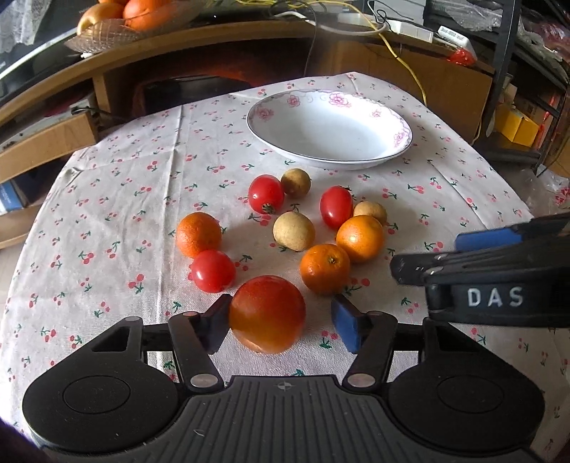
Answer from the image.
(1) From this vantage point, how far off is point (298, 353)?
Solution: Approximately 14.5 cm.
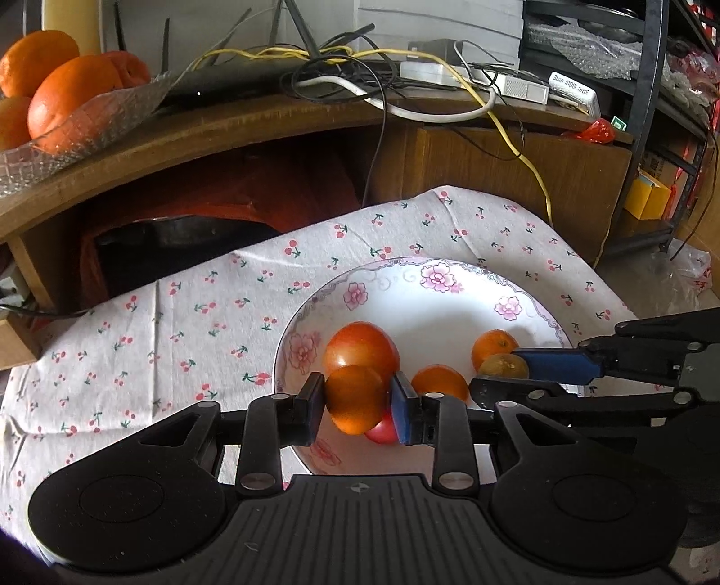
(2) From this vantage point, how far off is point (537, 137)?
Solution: Approximately 32.3 cm.
